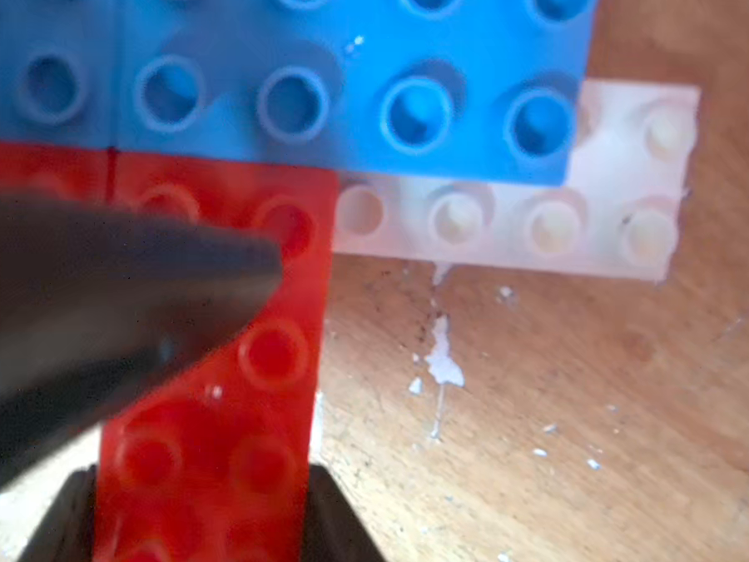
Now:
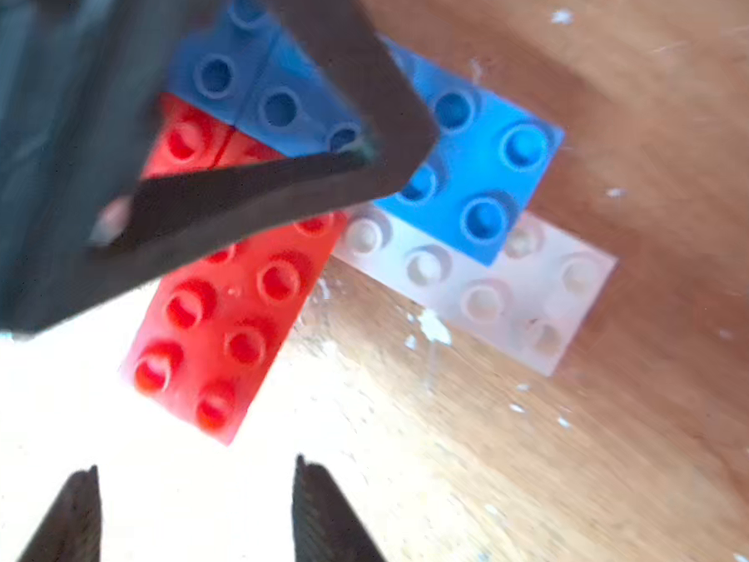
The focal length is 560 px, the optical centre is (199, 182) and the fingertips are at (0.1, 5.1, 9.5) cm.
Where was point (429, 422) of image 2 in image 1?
[435, 473]
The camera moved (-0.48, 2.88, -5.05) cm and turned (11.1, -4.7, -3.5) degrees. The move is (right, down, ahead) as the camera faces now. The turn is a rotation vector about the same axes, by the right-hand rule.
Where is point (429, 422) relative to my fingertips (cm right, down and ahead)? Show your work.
Same point in image 1: (435, 473)
Lens distortion: small
Without the rotation = (435, 473) rotated by (-11.1, 4.7, 3.5) degrees = (504, 664)
Shift in y = 664 - 422 = 242 px
Pixels from centre = 664 - 182 = 482 px
Depth = (focal length * move down - pixels from centre * move ahead) / shift = (560 * 2.88 - 482 * (-5.05)) / 242 = (1612.8 - (-2434.1)) / 242 = 4046.9 / 242 = 16.7 cm
Right of the camera: about 6.9 cm
Down from the camera: about 6.7 cm
Offset = (right, down, depth) - fingertips = (6.9, 6.7, 16.7) - (0.1, 5.1, 9.5) = (6.8, 1.6, 7.2) cm
Between the fingers? no
